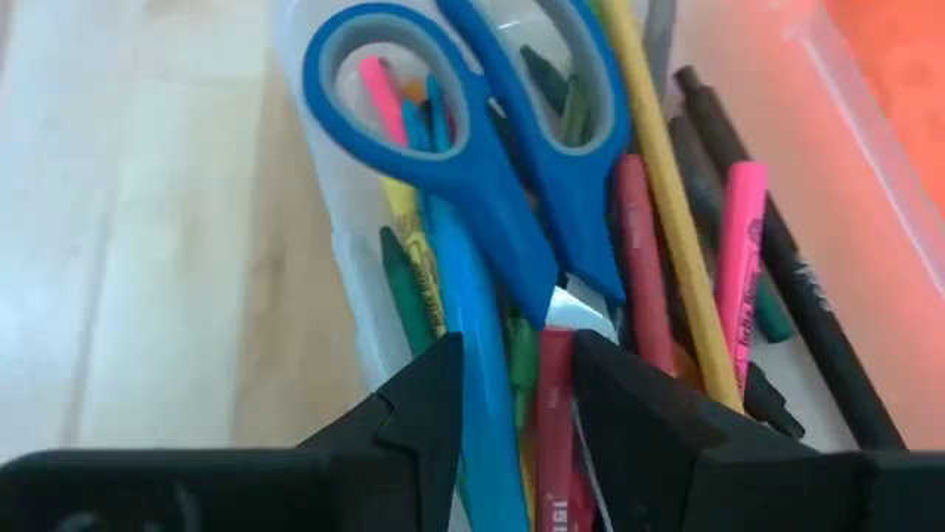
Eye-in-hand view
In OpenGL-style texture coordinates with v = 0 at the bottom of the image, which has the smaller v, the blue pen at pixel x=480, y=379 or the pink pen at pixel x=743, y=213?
the blue pen

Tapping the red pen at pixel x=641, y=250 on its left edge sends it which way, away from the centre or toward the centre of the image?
away from the centre

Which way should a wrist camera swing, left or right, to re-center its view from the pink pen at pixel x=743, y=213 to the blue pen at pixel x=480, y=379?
left

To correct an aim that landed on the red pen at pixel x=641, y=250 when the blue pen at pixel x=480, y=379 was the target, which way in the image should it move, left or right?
left

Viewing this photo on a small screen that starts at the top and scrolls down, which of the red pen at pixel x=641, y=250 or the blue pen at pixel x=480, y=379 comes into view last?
the blue pen

